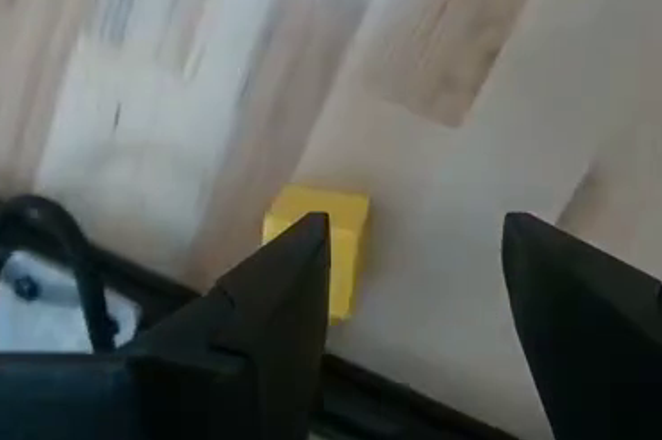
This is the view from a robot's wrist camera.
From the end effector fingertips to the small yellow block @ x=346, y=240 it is 7 cm.
